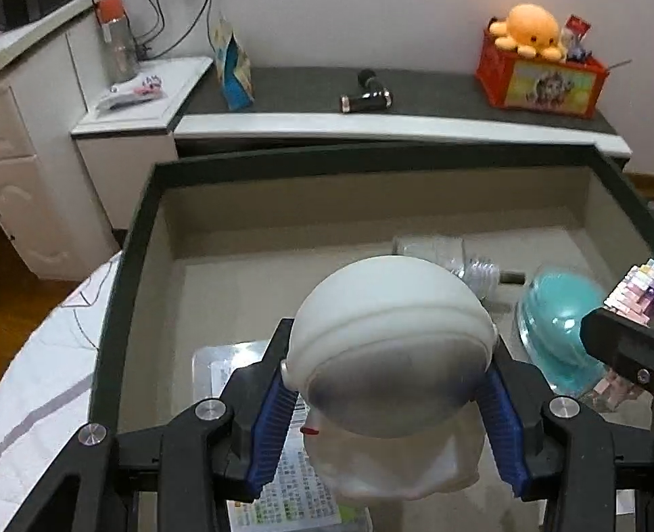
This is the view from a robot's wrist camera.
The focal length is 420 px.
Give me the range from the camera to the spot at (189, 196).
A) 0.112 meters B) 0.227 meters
B) 0.227 meters

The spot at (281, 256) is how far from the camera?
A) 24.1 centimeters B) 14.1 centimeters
A) 24.1 centimeters

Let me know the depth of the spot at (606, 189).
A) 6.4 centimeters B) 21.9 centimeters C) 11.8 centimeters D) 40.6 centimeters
B) 21.9 centimeters

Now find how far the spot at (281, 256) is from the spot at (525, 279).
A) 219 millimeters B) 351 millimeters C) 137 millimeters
C) 137 millimeters

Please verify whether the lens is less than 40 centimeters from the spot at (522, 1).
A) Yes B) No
B) No

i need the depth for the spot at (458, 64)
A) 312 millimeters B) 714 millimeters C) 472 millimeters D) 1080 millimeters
D) 1080 millimeters

